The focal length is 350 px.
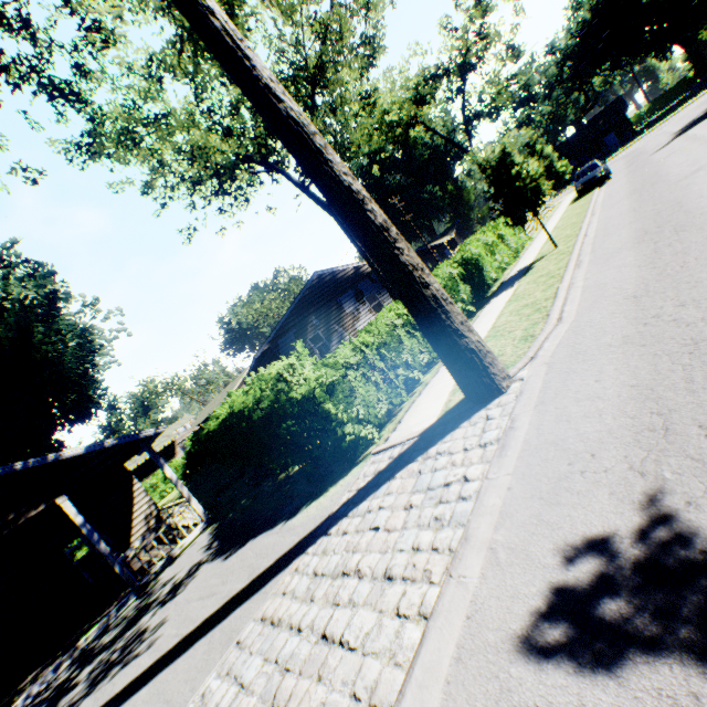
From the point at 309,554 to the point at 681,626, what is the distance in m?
4.79

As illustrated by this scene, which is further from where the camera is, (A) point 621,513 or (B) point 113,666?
(B) point 113,666

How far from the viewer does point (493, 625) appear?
2770mm

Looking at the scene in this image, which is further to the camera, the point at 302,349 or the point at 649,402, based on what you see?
the point at 302,349

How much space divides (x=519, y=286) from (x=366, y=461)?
28.4ft

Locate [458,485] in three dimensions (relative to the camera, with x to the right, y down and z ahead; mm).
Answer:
(1386, 1734, 4645)

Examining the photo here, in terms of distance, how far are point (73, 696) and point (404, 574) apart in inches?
319

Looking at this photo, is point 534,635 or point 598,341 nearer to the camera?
point 534,635

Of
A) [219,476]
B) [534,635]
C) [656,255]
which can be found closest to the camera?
[534,635]

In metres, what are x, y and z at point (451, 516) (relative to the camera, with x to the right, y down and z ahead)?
(1.16, 1.94, 4.21)

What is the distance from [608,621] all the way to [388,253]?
5.29 metres

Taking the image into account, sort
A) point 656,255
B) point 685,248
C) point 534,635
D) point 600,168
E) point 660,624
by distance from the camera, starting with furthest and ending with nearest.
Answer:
point 600,168 → point 656,255 → point 685,248 → point 534,635 → point 660,624

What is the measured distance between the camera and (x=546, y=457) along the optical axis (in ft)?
13.2

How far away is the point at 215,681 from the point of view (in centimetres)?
445

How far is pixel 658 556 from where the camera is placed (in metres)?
2.44

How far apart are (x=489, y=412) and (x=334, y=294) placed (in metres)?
18.9

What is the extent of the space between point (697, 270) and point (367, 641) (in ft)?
23.0

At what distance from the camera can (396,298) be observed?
69.5 feet

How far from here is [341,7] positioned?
1582cm

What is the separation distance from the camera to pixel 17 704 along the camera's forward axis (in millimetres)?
8172

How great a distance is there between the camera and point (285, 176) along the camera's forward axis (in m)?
22.3

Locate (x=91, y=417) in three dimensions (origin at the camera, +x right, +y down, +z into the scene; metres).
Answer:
(-17.68, 4.28, 23.83)

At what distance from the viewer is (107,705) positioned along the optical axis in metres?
5.76
